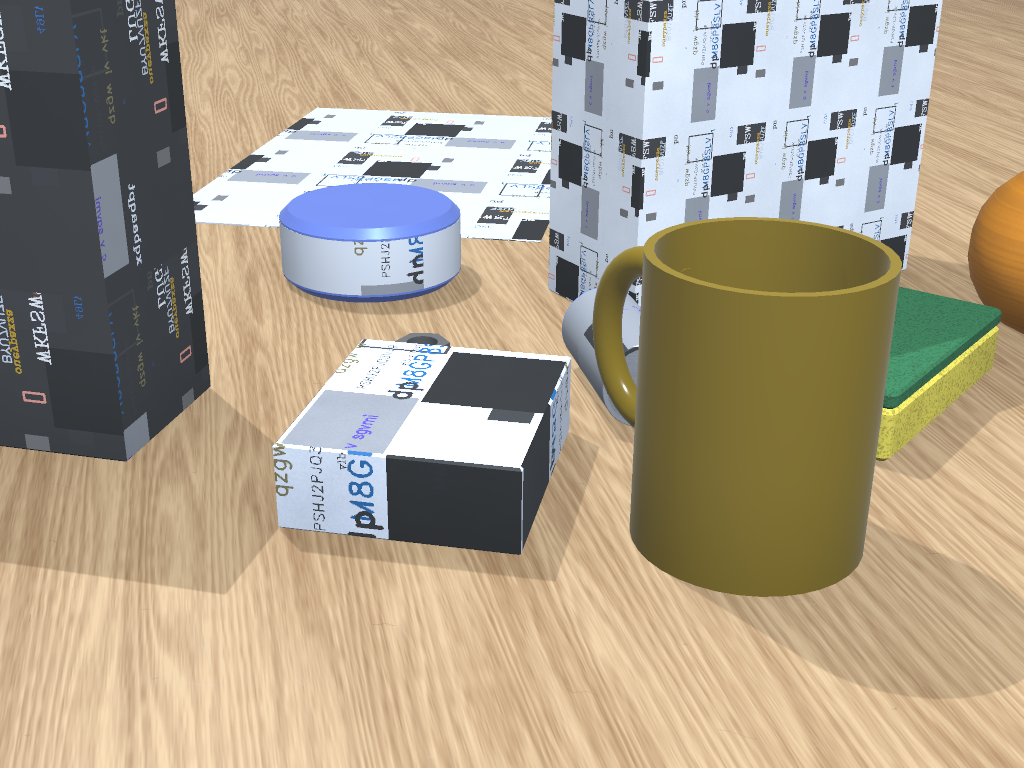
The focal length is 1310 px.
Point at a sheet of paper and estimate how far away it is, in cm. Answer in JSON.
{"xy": [398, 150], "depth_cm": 85.7}
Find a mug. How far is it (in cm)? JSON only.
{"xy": [752, 397], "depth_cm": 35.0}
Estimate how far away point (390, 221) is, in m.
0.590
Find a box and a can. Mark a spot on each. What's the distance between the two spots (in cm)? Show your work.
Box: at (426, 446), depth ≈ 39.5 cm
Can: at (370, 242), depth ≈ 57.8 cm
Offset in the image plane ≈ 8.9 cm
Depth offset = 57.8 - 39.5 = 18.3 cm
Straight-line distance = sqrt(offset in the image plane^2 + depth offset^2) = sqrt(8.9^2 + 18.3^2) = 20.3 cm
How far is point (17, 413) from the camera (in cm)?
45.0
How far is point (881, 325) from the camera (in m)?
0.353
